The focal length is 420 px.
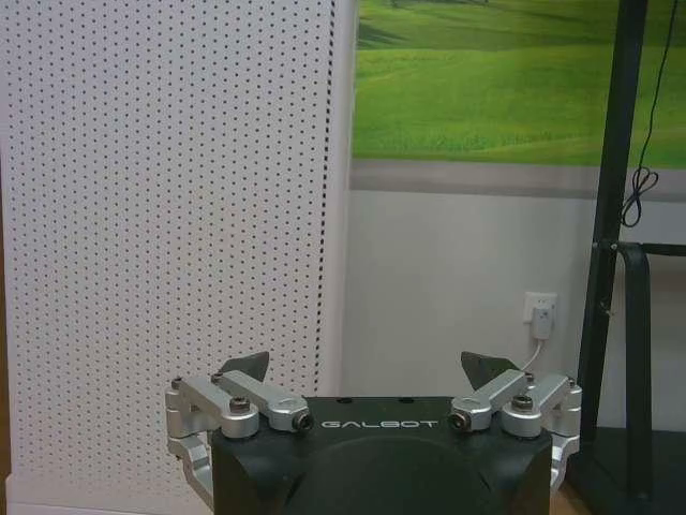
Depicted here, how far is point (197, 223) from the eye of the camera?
65.3 centimetres

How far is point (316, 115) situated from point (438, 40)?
0.665 metres

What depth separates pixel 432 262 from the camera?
1.162 m

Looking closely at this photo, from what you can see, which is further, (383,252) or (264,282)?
(383,252)

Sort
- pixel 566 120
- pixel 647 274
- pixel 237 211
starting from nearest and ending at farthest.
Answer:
pixel 237 211 < pixel 647 274 < pixel 566 120

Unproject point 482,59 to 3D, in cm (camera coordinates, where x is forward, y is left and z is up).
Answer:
(109.9, -36.3, 53.0)

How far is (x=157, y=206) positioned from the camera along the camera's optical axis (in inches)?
25.75

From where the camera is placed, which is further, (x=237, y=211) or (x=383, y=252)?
(x=383, y=252)

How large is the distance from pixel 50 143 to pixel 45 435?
1.580 feet

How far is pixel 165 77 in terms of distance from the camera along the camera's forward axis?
2.078 ft

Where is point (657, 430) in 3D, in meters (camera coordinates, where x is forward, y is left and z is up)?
(1.120, -0.840, -0.452)

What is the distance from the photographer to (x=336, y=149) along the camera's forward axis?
0.641m

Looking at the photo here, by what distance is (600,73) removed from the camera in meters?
1.080

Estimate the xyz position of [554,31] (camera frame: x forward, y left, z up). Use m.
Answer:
(1.078, -0.543, 0.594)

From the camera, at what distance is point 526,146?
111.2 cm

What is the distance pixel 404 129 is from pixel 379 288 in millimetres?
435

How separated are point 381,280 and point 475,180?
1.214 ft

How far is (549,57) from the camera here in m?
1.086

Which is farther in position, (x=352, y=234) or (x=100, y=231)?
(x=352, y=234)

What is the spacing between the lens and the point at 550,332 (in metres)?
1.132

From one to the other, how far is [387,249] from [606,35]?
0.779 metres

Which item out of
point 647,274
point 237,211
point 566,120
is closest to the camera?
point 237,211

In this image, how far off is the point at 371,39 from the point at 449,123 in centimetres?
30.5
